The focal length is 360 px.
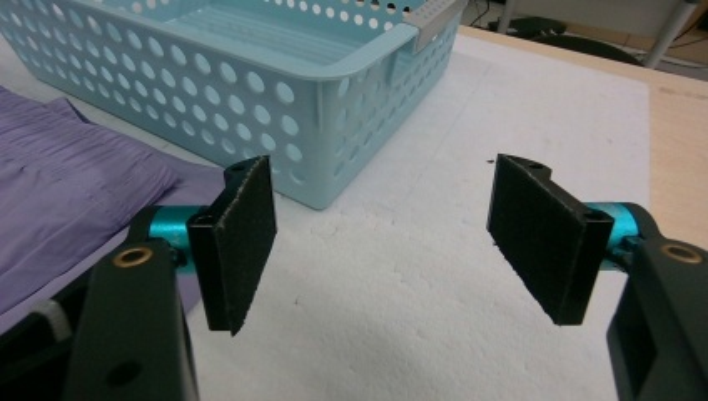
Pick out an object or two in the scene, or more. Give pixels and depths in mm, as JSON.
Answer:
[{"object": "basket", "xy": [209, 92], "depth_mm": 170}]

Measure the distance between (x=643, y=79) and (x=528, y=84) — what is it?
152mm

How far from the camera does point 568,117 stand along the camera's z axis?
268mm

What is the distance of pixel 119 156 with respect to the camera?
0.569ft

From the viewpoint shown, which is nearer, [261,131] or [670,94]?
[261,131]

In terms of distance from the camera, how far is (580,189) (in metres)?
0.213

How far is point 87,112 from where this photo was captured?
0.248 meters

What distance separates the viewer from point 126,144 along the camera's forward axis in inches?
7.04

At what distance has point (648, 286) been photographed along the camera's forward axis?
0.062 m

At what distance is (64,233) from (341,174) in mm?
124

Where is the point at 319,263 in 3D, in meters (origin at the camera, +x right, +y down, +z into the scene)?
(-0.016, 0.029, 0.170)

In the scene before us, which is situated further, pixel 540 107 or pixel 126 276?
pixel 540 107

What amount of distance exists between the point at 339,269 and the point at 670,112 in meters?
0.333

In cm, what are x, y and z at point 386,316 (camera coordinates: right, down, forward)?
(1.4, 4.9, 15.2)

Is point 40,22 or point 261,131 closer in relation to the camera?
point 261,131

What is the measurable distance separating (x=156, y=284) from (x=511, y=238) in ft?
0.276

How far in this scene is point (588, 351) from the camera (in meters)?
0.143

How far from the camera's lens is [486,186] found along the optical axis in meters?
0.212
